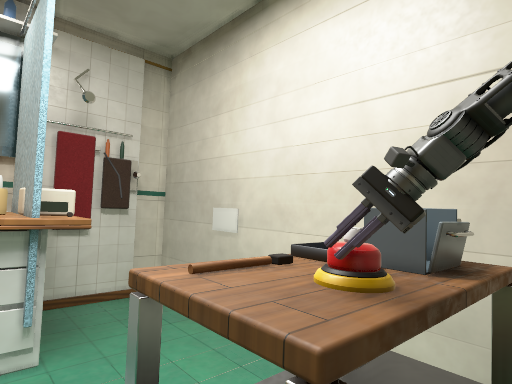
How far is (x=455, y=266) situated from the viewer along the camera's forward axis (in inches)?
33.44

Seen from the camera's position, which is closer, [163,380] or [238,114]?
[163,380]

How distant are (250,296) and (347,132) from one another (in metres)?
1.650

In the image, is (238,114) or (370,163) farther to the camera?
(238,114)

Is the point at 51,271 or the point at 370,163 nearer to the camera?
the point at 370,163

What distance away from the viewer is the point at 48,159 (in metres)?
2.906

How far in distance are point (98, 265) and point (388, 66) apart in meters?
2.986

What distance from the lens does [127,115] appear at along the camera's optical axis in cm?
337.8

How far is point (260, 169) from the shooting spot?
99.44 inches

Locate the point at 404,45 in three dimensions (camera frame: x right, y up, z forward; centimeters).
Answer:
(79.0, 77.9, 174.4)

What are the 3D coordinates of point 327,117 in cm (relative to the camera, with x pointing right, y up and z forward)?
(45.5, 47.4, 208.7)

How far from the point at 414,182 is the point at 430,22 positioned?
1.552 m

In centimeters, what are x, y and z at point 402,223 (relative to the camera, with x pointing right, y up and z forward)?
(22.8, -4.9, 51.1)

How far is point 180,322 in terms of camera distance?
105.82 inches

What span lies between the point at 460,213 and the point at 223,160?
74.43 inches

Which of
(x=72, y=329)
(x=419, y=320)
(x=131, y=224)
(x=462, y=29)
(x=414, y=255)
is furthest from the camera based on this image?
(x=131, y=224)

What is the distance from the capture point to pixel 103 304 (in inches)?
121.41

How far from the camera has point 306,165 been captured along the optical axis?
219.0cm

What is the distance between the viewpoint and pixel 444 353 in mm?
1512

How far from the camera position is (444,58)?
62.68 inches

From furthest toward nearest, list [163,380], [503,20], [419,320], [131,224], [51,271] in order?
[131,224]
[51,271]
[163,380]
[503,20]
[419,320]

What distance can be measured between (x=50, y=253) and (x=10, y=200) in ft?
1.814

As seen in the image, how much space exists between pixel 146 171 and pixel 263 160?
5.288 ft
